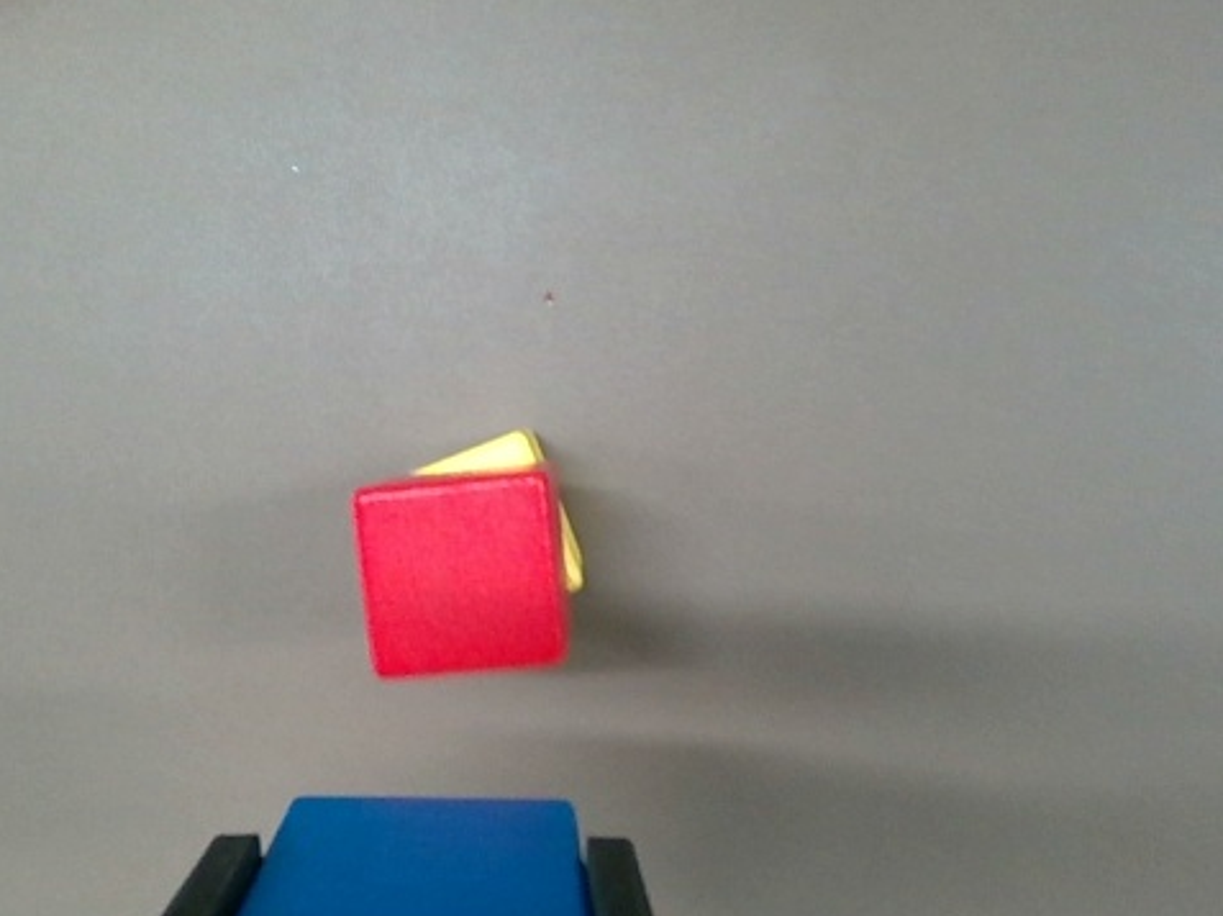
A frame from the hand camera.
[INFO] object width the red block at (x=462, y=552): 2 in.
